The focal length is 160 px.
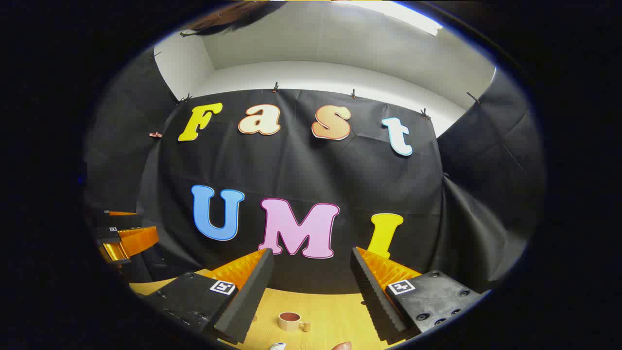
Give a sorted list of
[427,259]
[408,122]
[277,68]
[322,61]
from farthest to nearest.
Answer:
[322,61]
[277,68]
[408,122]
[427,259]

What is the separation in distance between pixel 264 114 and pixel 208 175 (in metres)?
0.483

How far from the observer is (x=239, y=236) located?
639mm

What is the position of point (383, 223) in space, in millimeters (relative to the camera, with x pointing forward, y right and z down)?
(660, 336, 236)

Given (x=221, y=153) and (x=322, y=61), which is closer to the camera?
(x=221, y=153)

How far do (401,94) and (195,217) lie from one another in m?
1.983

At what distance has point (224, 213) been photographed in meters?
0.649

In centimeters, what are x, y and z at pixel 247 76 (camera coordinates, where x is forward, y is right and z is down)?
(101.0, -58.0, -105.0)

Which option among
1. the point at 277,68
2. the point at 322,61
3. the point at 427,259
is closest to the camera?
the point at 427,259

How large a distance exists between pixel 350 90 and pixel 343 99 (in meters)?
0.395

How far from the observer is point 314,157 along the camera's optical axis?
72.8cm

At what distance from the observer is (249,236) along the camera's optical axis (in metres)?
0.641

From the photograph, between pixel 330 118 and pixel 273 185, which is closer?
pixel 273 185

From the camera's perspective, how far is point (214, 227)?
63.3cm

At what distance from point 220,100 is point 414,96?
1.784m

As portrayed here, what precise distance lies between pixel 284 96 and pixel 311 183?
0.626 m

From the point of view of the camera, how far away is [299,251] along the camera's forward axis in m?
0.634

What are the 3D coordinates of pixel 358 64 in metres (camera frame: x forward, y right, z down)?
(1.278, 0.542, -1.513)

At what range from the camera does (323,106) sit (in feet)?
2.646

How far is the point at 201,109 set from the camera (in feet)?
2.418

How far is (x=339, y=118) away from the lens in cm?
78.2

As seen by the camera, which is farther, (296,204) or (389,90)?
(389,90)

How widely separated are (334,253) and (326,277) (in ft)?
0.529
